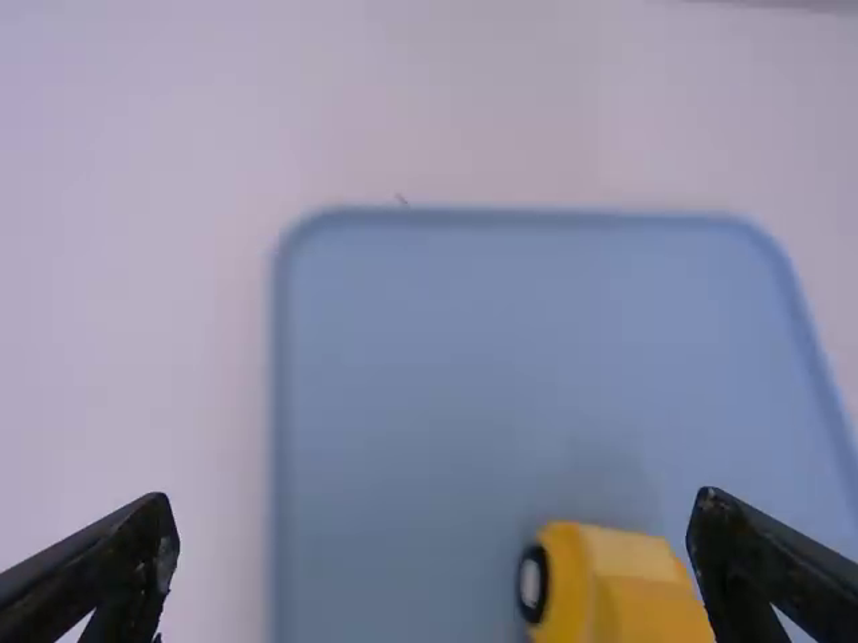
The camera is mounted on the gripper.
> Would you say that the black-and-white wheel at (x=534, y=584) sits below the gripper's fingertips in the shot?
Yes.
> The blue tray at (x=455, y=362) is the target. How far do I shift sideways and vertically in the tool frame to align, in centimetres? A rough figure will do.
Shift 1 centimetre right and 5 centimetres down.
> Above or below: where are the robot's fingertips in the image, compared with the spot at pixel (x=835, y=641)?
The robot's fingertips appear above the spot at pixel (x=835, y=641) in the image.
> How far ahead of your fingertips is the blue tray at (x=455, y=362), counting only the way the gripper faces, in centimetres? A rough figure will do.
14 centimetres in the pointing direction.
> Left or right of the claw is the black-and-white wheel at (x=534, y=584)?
Easy: right.
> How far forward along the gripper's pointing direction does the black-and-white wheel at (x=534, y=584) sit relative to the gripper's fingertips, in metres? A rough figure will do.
Approx. 0.06 metres.
